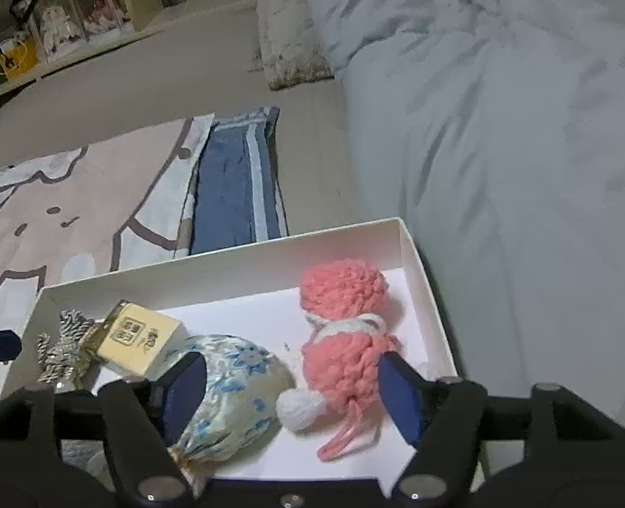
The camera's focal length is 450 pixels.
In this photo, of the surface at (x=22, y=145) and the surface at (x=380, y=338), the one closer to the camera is the surface at (x=380, y=338).
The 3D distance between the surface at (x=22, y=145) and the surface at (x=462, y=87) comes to 783 mm.
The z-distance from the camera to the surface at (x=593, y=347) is 162 mm.
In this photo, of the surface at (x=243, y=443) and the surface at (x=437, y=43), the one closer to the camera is the surface at (x=243, y=443).
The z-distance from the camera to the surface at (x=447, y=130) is 322 mm.
